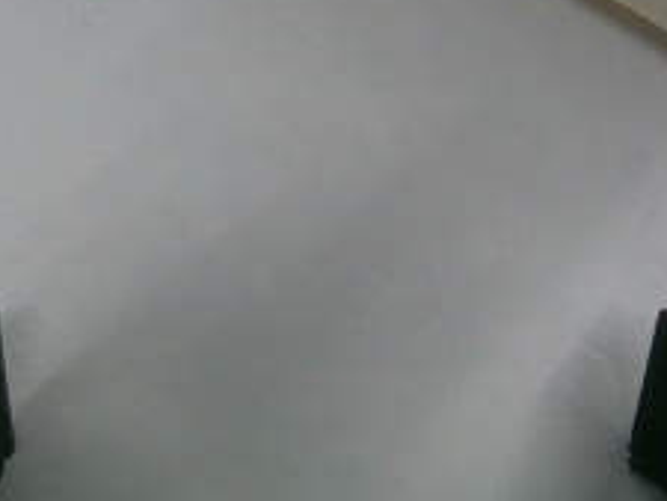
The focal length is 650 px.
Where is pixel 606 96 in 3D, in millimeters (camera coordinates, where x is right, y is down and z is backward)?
(53, -30, -135)

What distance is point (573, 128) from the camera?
131 millimetres

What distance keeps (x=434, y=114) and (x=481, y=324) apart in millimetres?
44

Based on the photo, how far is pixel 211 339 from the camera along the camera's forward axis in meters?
0.10

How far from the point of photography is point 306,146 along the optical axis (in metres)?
0.12

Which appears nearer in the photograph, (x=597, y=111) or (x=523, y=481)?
(x=523, y=481)

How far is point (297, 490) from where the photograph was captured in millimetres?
94

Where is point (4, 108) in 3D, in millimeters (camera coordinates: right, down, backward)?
(-64, -28, -121)

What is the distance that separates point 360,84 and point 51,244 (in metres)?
0.07

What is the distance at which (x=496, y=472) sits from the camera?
0.323 ft

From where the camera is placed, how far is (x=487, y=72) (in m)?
0.14

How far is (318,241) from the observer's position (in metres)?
0.11

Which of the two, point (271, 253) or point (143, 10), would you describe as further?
point (143, 10)

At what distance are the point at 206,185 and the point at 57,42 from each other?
4.7 centimetres

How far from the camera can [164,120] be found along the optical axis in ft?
0.40

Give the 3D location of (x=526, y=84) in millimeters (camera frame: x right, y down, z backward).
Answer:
(38, -33, -135)

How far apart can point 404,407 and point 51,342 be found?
0.190ft

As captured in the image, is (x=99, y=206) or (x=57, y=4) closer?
(x=99, y=206)

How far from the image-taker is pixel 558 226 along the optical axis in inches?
4.74

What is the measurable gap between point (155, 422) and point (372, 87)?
3.03 inches

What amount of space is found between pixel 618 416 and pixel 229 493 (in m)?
0.06
